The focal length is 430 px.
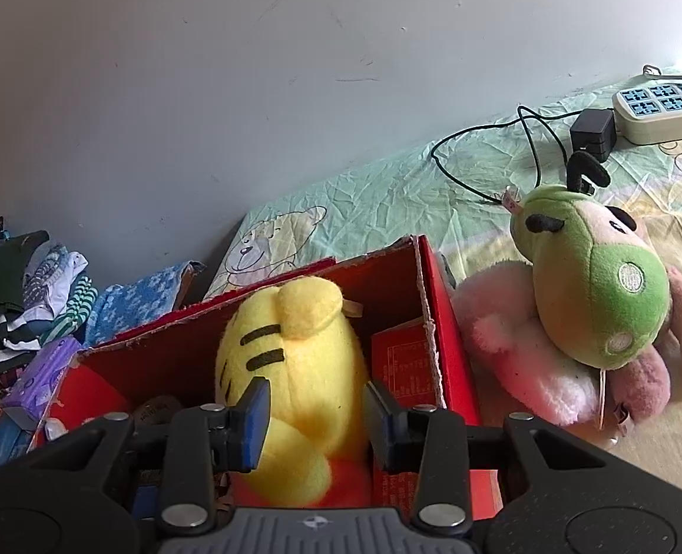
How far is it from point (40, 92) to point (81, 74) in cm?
10.7

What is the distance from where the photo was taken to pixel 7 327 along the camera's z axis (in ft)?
1.915

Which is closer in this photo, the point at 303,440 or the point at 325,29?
the point at 303,440

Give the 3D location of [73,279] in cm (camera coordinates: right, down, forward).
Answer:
(-50.0, 0.4, 71.5)

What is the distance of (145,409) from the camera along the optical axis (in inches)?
13.36

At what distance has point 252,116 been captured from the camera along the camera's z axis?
24.60 inches

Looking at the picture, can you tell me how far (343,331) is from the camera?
19.7 cm

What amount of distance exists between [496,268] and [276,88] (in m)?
0.464

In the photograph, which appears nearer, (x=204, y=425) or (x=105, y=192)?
(x=204, y=425)

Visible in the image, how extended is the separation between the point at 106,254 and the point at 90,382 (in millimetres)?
598

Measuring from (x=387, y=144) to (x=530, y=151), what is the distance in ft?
0.741

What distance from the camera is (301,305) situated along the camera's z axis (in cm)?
18.6

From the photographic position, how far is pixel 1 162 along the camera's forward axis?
69.3 centimetres

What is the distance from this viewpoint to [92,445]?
7.5 cm

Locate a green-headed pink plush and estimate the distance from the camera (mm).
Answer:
(593, 305), 183 mm

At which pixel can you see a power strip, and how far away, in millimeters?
(676, 111), 355 millimeters

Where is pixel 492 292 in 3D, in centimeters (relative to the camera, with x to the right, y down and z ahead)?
(9.1, 0.9, 25.5)

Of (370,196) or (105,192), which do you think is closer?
(370,196)

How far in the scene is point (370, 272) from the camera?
0.805ft
